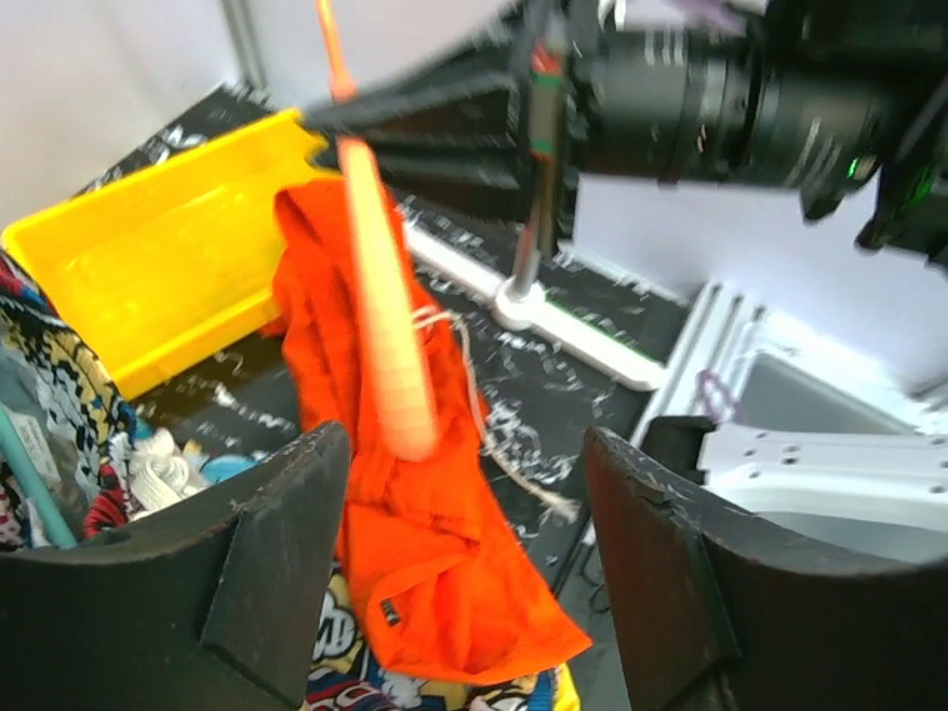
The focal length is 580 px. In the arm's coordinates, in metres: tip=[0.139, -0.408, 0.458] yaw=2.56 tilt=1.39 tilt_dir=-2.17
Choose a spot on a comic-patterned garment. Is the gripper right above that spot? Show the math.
Comic-patterned garment: at (350, 670)
Spot straight below the gripper: (424, 617)
Offset right in the picture ~ -0.061 m
Offset up in the picture ~ -0.042 m
Picture right, in the arm's axes = (cos(yaw), sin(yaw)) = (cos(2.56), sin(2.56)) = (-0.836, 0.549)
Picture up, in the arm's axes = (-sin(yaw), cos(yaw)) = (-0.549, -0.836)
Move = offset right * picture right + offset up * picture up = -0.061 * (-0.836, 0.549) + (-0.042) * (-0.549, -0.836) = (0.074, 0.002) m
Target = tip + move = (0.139, -0.408) + (0.074, 0.002) = (0.213, -0.406) m
Length of the move = sqrt(0.074**2 + 0.002**2) = 0.074 m
Lined up (within 0.02 m)? 0.074 >= 0.02, so no
